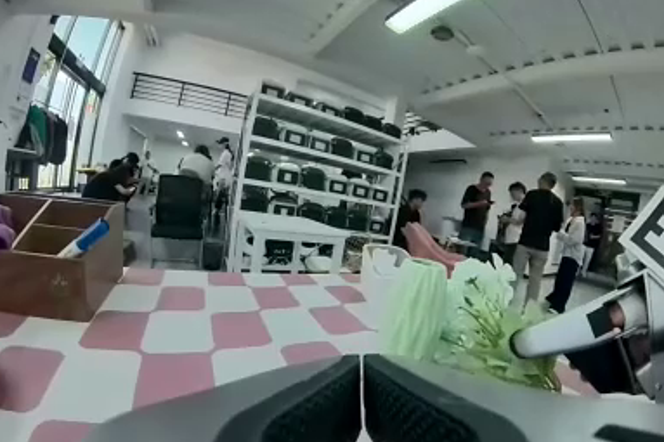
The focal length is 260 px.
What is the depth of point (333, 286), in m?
0.495
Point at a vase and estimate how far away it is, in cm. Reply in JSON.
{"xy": [416, 307], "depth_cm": 20.3}
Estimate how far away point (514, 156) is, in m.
4.984
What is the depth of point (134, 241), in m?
2.324
